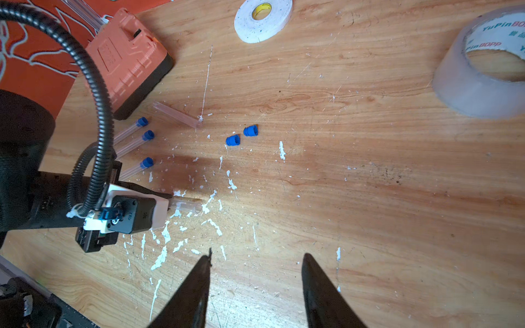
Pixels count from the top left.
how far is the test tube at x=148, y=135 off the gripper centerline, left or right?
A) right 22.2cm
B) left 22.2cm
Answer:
B
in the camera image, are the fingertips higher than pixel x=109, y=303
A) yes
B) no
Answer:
A
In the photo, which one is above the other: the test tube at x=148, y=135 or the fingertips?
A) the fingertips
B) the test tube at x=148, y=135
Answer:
B
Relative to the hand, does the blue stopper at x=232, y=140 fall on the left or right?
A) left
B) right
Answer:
A
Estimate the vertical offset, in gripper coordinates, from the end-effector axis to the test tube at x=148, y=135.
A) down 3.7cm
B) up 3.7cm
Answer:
A
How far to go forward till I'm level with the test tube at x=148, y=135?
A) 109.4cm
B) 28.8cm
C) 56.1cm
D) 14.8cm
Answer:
B
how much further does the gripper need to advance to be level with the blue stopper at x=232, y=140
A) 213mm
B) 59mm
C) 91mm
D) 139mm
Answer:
A
